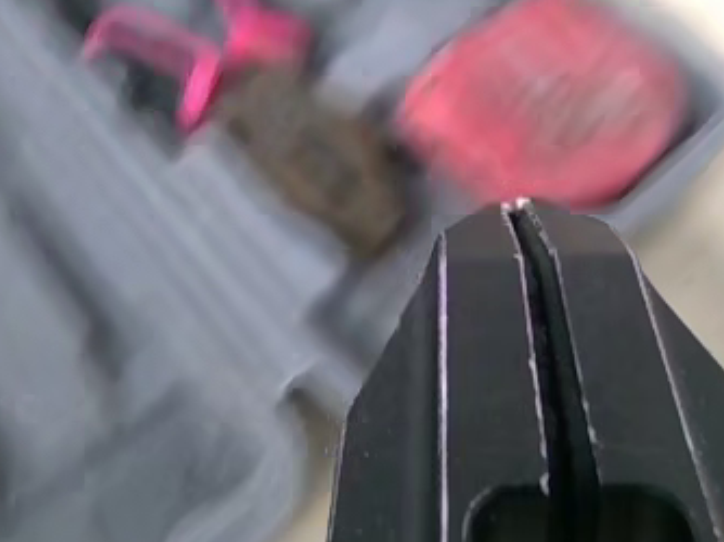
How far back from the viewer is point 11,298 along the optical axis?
190 millimetres

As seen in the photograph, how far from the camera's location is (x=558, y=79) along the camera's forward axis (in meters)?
0.194

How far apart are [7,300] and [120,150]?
0.041 meters

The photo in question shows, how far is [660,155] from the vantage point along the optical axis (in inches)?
7.27

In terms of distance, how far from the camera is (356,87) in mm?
204

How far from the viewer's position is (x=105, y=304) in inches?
7.41

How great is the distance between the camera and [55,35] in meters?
0.219

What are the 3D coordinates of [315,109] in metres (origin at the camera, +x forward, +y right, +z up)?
(0.198, -0.011, 0.038)

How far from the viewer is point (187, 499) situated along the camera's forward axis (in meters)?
0.171

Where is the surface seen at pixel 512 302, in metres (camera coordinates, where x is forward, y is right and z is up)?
(0.070, 0.012, -0.002)

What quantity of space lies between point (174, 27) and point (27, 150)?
0.047 metres

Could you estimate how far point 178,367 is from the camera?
0.595 ft

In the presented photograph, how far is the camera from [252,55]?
20.7 centimetres

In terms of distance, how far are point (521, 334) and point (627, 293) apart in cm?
1.1

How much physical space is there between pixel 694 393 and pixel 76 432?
0.464 ft

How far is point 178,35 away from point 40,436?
0.100 metres

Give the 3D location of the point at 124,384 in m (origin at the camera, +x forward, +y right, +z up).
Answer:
(0.183, -0.049, -0.023)

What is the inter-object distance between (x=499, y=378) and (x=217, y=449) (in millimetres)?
120
